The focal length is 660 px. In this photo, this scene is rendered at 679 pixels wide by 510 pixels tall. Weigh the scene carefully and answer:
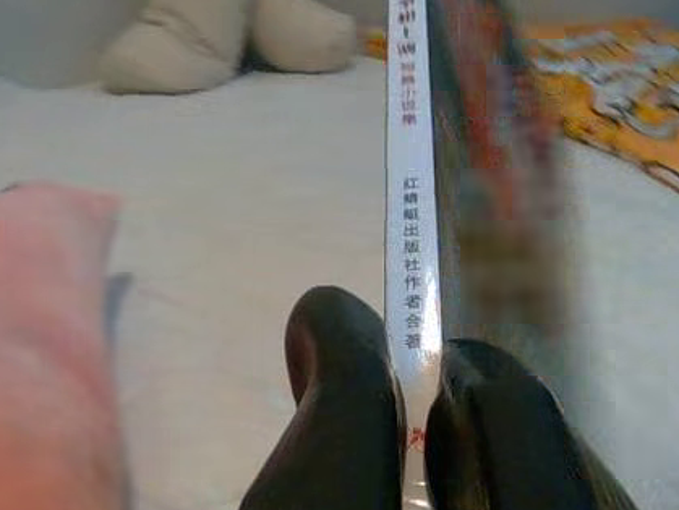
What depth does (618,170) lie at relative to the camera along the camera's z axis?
0.82 meters

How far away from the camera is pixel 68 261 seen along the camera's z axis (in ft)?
1.38

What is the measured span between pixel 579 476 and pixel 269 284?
53.5 centimetres

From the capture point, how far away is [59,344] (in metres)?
0.34

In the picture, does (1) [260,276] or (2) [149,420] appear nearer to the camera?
(2) [149,420]

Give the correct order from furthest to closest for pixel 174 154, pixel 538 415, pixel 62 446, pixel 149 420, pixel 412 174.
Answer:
pixel 174 154 > pixel 149 420 > pixel 62 446 > pixel 412 174 > pixel 538 415

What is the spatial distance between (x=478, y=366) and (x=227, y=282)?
0.52 m

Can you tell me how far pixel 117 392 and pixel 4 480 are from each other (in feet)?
0.71

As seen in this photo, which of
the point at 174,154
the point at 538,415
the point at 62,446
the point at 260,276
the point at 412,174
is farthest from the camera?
the point at 174,154

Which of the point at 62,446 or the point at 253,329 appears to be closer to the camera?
the point at 62,446

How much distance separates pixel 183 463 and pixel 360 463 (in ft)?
1.18

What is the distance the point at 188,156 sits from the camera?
901mm

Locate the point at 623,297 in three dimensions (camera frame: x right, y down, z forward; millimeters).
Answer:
(243, 36, 552)

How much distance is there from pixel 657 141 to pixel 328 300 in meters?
0.88

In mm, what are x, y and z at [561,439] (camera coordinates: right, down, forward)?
(23, 19, 67)

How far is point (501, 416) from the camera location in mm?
70

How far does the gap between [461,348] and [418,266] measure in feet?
0.07

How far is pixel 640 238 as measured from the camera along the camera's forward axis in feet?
2.13

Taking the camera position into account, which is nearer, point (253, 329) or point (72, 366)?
point (72, 366)

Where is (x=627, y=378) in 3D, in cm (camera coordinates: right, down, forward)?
(20.7, 8.8, 45.8)

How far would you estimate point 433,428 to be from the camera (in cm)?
8.7

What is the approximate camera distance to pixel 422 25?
0.13 m

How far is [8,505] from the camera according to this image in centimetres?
23.6
